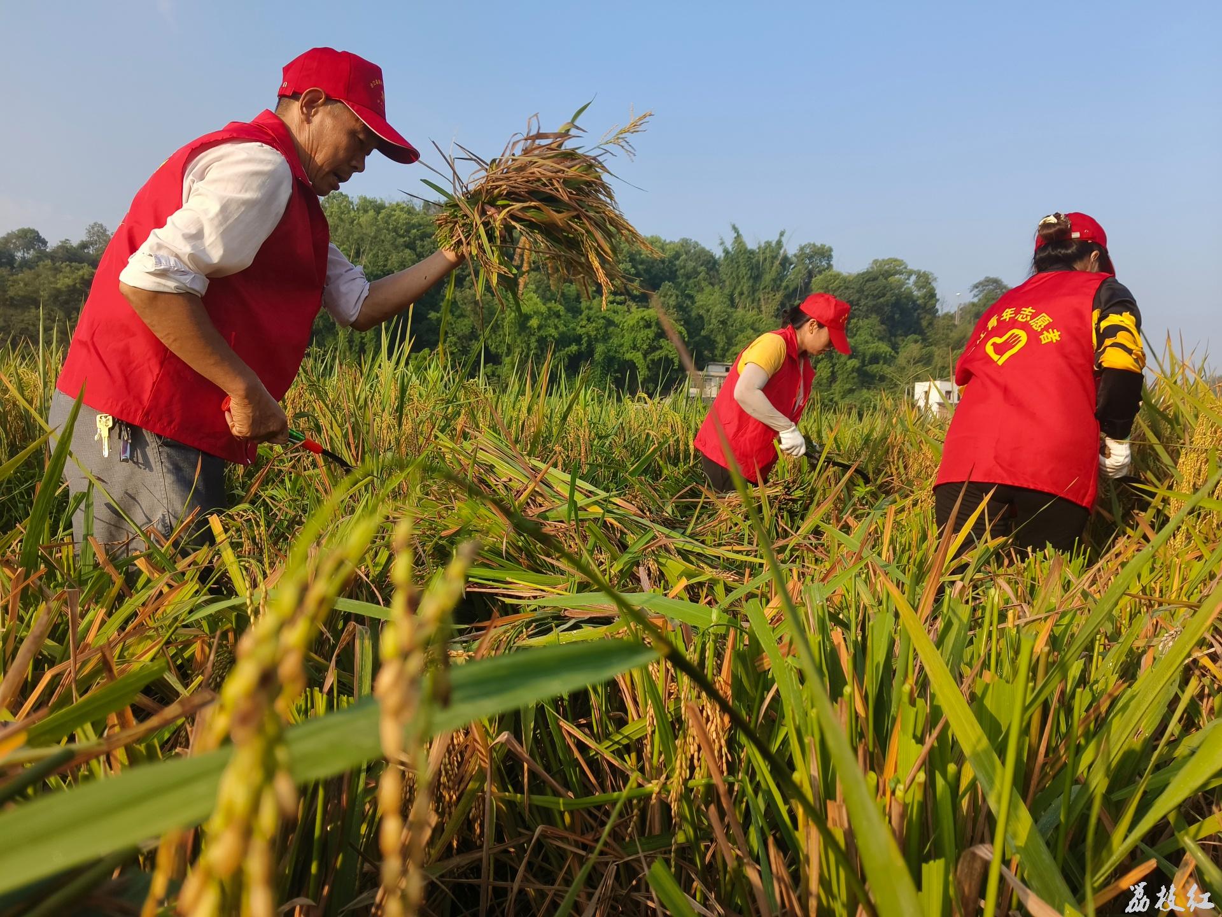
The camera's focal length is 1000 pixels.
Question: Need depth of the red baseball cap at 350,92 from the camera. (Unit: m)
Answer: Approx. 1.79 m

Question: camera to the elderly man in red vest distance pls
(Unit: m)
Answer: Approx. 1.68 m

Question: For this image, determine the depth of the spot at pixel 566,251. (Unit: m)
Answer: Approx. 2.22 m

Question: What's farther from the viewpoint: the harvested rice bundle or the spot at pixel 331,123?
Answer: The harvested rice bundle

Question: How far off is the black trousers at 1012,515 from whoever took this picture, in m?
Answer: Approx. 2.44 m

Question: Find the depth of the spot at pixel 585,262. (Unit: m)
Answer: Approx. 2.23 m

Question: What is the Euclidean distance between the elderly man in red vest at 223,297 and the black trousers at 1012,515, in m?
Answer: Approx. 1.84 m

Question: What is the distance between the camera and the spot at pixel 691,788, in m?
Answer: Approx. 1.06 m

